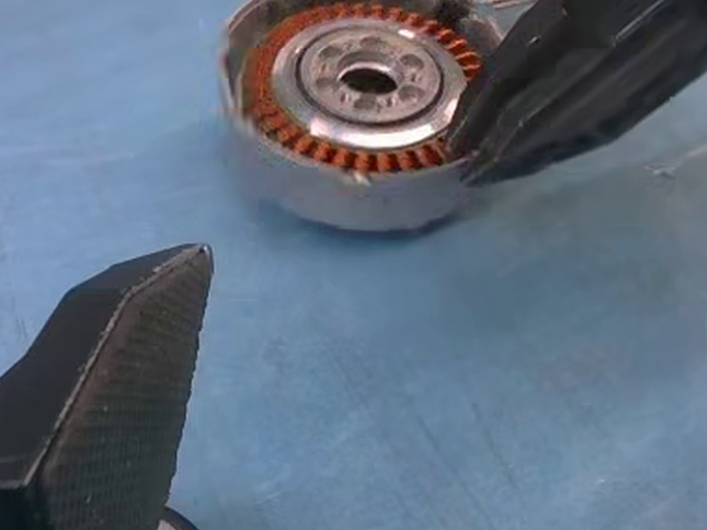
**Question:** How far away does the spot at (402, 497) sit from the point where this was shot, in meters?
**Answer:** 0.18 meters.

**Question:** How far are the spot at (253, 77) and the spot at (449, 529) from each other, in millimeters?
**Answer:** 144 millimeters.

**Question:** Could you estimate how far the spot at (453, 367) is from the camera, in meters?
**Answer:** 0.20 meters.

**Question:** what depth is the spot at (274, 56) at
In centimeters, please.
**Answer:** 24 centimeters.

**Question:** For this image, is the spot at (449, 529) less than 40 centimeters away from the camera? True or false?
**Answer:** True.

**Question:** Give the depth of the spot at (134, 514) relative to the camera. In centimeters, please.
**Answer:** 8 centimeters.

